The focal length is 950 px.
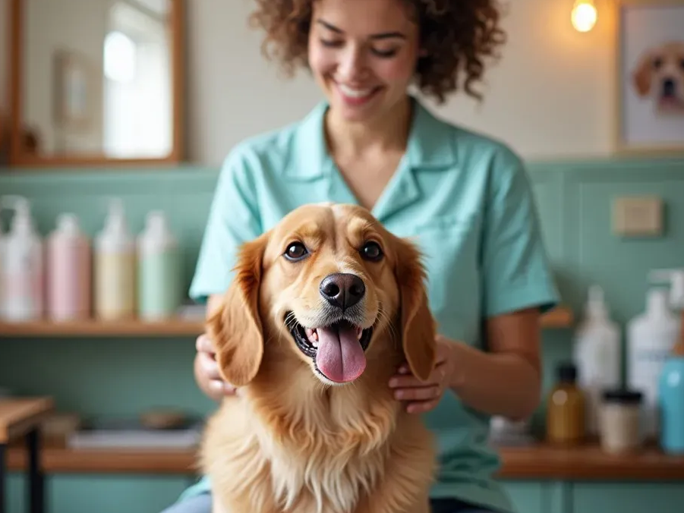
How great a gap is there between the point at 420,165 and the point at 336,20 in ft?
0.87

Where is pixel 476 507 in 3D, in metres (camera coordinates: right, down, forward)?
(0.20, 0.37, 1.42)

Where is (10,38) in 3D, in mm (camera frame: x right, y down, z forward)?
(-915, -602, 2606)

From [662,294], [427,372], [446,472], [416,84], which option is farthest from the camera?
[662,294]

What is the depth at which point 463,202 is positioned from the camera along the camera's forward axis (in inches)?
59.7

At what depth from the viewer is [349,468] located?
118 centimetres

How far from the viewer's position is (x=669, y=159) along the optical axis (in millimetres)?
2464

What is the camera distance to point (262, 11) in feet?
5.52

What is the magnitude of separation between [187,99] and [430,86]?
1044 millimetres

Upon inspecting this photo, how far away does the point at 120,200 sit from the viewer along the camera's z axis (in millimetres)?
2568

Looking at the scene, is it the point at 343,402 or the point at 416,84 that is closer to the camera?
the point at 343,402

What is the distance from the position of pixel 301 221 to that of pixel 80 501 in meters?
1.46

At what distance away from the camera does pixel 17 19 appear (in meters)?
2.60

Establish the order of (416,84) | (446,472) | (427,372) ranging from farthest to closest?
1. (416,84)
2. (446,472)
3. (427,372)

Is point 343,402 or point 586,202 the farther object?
point 586,202

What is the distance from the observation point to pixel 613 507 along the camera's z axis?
7.26 ft

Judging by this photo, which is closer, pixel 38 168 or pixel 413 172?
pixel 413 172

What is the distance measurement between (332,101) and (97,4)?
4.27 ft

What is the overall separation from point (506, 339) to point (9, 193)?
1.62 metres

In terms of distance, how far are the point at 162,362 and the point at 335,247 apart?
1547 millimetres

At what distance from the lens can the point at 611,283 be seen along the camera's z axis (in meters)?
2.49

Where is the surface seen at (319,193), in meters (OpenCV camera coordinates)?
(-0.04, -0.10, 1.52)

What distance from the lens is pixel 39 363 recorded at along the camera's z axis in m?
2.64
